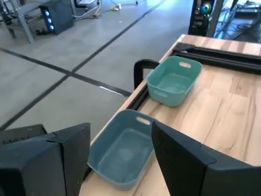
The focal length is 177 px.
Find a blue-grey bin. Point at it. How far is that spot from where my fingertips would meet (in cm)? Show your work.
Where the fingertips would meet: at (120, 130), depth: about 11.0 cm
Blue-grey bin: at (121, 149), depth: about 39.2 cm
Ahead = object depth - fingertip depth = 39.2 - 11.0 = 28.2 cm
Right of the fingertips: about 2.9 cm
Down from the fingertips: about 9.2 cm
Total distance = sqrt(ahead^2 + right^2 + down^2) = sqrt(28.2^2 + 2.9^2 + 9.2^2) = 29.8 cm
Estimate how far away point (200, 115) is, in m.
0.43
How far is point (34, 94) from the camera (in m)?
2.03
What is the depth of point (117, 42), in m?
2.62
